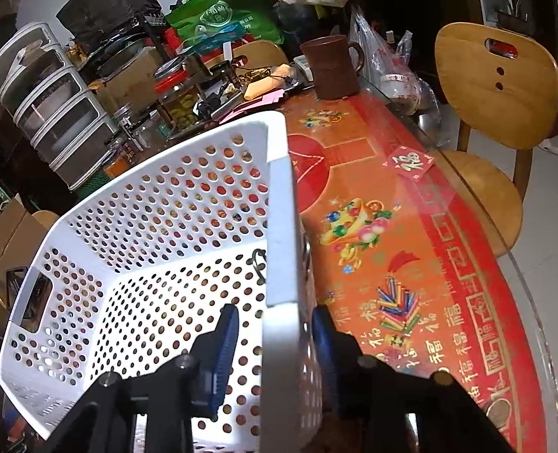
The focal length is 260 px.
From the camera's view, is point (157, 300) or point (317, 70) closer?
point (157, 300)

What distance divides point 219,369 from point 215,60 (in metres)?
1.101

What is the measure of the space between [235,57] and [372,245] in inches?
37.98

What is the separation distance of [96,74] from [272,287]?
1.202 m

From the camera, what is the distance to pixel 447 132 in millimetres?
809

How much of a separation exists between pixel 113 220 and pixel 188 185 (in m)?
0.106

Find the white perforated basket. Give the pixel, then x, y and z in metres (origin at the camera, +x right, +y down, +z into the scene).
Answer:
(278, 224), at (0.000, -0.001, 0.087)

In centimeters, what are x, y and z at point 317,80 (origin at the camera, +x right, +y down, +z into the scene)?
(7.4, -27.8, 43.3)

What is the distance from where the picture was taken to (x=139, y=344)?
216 millimetres

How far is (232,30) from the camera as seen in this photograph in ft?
2.572

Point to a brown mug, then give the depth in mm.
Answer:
(333,66), 394 mm

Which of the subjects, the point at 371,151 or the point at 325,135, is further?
the point at 325,135

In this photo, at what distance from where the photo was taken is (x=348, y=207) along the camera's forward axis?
25.5cm

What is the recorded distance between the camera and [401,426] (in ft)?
0.146

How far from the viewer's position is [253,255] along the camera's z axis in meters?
0.235

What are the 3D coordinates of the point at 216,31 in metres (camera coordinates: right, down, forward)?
(-0.237, -0.771, 0.788)

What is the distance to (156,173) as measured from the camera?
19.8cm

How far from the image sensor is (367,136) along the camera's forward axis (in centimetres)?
32.8

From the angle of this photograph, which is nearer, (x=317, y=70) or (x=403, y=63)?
(x=317, y=70)
